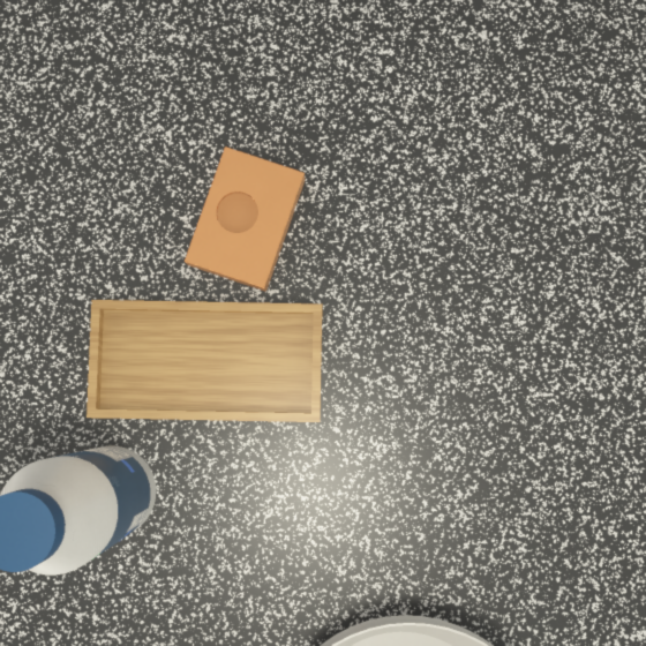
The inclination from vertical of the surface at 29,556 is 90 degrees.
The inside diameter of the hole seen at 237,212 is 2 cm.
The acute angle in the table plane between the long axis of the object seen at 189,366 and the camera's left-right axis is 1 degree.
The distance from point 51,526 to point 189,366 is 16 cm.
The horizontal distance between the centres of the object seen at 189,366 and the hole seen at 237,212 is 8 cm.
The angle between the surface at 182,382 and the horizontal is 0 degrees.
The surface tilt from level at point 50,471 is 68 degrees.
